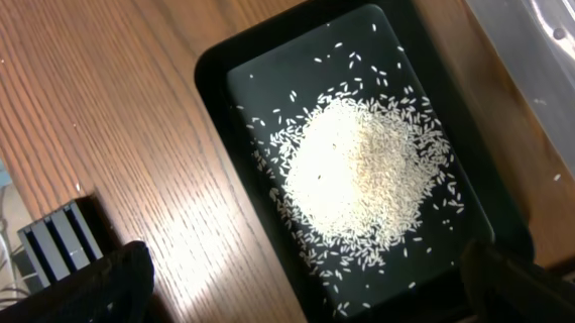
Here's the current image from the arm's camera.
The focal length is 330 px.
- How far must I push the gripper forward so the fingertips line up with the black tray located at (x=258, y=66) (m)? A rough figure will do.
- 0.23 meters.
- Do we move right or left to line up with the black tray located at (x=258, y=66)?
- Left.
